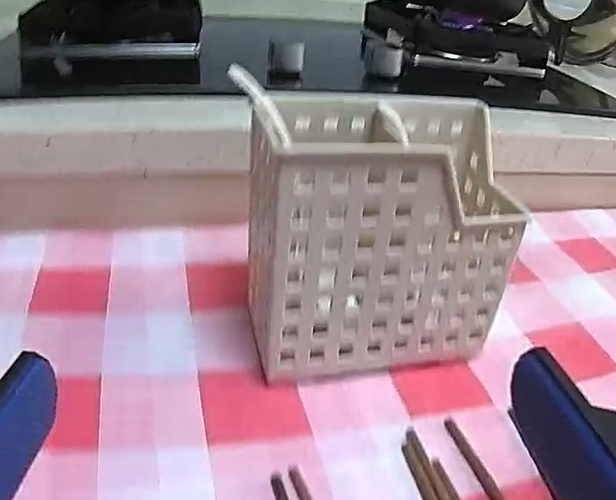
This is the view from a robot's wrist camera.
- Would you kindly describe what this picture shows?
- A cream perforated basket stands on a red-and-white checked cloth, with several brown sticks in front of it, a black stove behind it, and dark blue gripper fingers at the edges.
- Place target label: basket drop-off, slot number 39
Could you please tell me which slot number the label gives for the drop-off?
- The label gives slot number 39.
- What is the distance between the camera and the cream perforated utensil basket at (377, 258) (cm)?
- 27.9 cm
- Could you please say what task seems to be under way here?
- Probably putting sticks into the basket
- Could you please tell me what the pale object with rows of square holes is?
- A plastic utensil basket
